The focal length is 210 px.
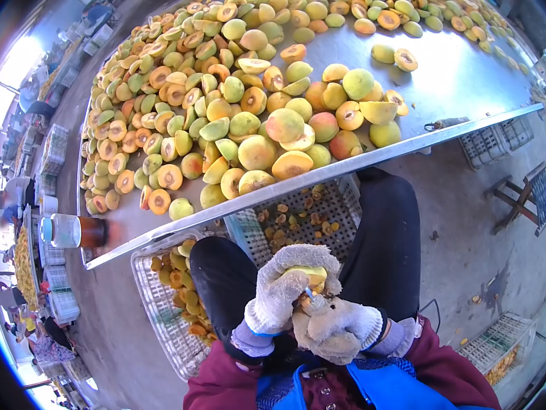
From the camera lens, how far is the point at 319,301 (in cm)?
22.2

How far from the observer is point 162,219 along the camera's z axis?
1.549ft

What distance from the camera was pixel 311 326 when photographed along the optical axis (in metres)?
0.203

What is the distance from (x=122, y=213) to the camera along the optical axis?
20.17 inches

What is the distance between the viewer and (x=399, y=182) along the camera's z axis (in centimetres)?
30.9

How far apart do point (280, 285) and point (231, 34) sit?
57.3 cm

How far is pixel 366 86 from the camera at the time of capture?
0.305 m

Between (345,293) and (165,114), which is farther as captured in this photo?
(165,114)

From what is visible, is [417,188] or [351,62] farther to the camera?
[417,188]

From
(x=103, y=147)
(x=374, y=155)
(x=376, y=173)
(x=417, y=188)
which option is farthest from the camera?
(x=417, y=188)

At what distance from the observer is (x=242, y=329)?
0.262 m

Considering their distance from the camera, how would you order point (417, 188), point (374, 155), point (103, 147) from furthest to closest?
point (417, 188)
point (103, 147)
point (374, 155)

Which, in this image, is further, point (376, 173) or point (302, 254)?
point (376, 173)

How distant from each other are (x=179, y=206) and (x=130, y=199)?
224 millimetres

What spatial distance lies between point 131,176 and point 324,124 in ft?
1.636

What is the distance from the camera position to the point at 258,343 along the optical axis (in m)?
0.251

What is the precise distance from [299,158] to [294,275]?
7.94 inches

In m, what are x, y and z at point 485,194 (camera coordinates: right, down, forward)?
(0.996, -0.047, 0.593)

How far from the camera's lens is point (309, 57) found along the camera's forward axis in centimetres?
41.8

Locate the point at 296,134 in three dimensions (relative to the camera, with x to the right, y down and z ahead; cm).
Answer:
(3.9, -12.0, 33.9)

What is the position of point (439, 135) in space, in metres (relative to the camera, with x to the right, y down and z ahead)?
(0.312, -0.133, 0.288)

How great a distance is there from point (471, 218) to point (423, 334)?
74.9 cm

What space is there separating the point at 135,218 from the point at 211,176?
30.9cm
